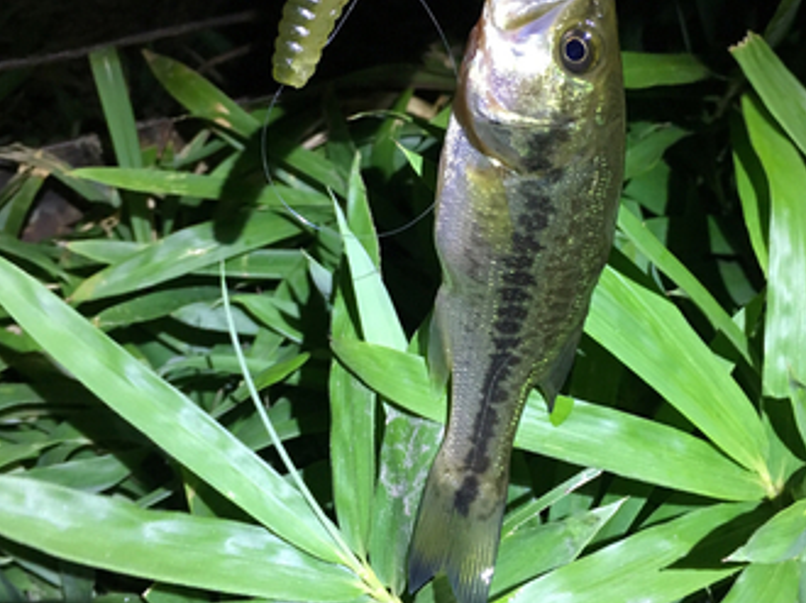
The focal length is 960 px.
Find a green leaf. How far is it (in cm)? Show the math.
Location: (572, 430)
Edge pixels: (333, 347), (763, 489)
Size in pixels = √((763 − 333)² + (489 − 347)²) = 453 px
True size ≈ 7.9 cm
Depth = focal length × true size / size in pixels = 960 × 7.9 / 453 = 16.7 cm
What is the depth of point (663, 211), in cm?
23.3
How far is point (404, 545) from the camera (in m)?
0.167
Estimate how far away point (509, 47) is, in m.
0.146
